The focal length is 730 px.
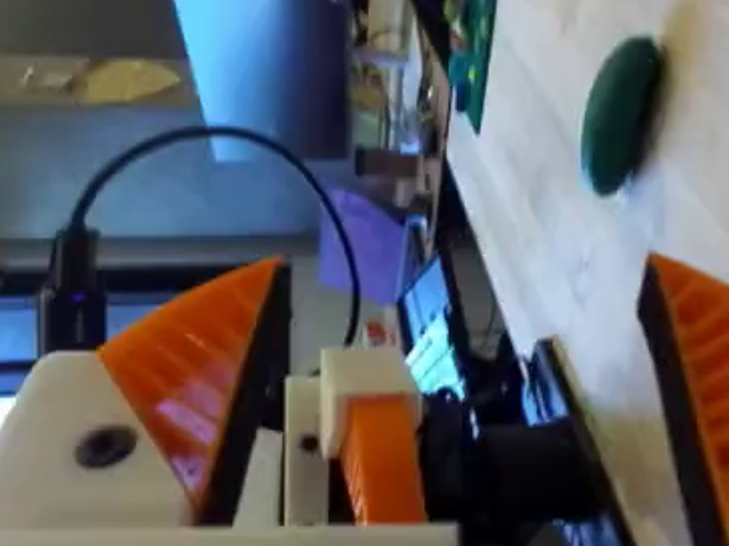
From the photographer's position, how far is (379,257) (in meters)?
2.037

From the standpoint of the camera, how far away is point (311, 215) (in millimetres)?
3776

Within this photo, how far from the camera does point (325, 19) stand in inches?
64.29

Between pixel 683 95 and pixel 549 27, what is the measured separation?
21.9cm

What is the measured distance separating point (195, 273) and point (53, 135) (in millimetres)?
964

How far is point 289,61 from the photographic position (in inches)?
69.00

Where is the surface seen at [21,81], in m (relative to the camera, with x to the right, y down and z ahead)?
(-1.572, -0.893, 3.562)

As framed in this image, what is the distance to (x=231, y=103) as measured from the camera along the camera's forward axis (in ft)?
6.172

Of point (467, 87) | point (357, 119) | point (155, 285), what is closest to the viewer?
point (467, 87)

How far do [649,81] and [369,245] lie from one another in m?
1.658

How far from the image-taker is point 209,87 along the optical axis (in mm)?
1825

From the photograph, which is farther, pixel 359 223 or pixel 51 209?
pixel 51 209

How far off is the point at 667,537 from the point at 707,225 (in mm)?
169

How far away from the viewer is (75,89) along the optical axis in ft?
11.674

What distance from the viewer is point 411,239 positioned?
1884 millimetres

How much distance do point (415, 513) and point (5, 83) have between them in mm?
3805

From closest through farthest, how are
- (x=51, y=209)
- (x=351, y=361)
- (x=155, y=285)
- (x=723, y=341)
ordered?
(x=723, y=341)
(x=351, y=361)
(x=51, y=209)
(x=155, y=285)

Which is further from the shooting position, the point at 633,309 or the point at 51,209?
the point at 51,209

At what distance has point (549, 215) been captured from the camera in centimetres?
55.1

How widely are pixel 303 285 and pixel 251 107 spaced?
1888mm

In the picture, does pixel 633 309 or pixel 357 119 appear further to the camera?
pixel 357 119

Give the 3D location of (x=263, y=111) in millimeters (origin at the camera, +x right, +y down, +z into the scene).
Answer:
(-256, -419, 1918)

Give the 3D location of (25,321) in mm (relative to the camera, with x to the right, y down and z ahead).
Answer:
(-1534, 216, 3553)
